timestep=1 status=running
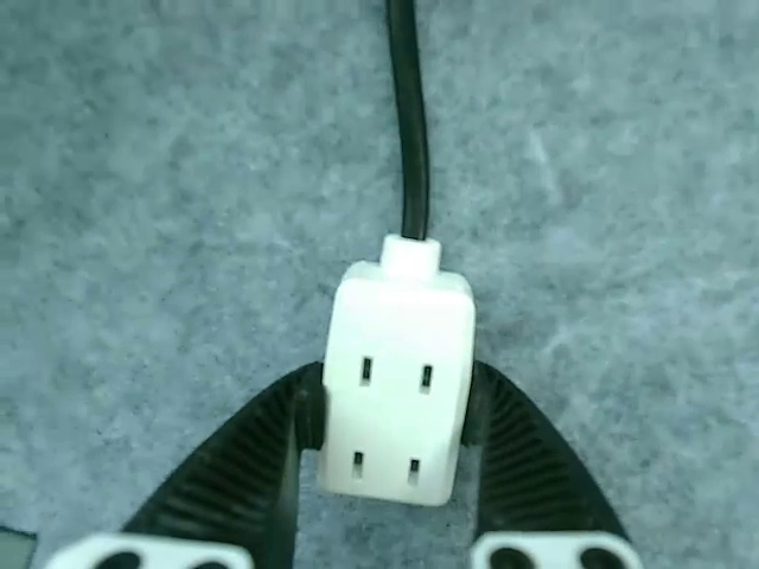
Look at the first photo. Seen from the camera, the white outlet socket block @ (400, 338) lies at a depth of 0.107 m.
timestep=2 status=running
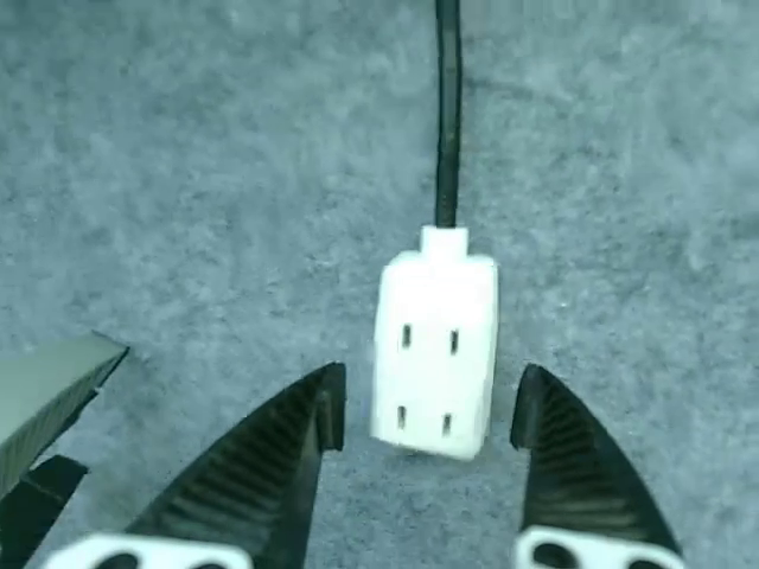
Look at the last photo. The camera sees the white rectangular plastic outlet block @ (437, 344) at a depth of 0.132 m.
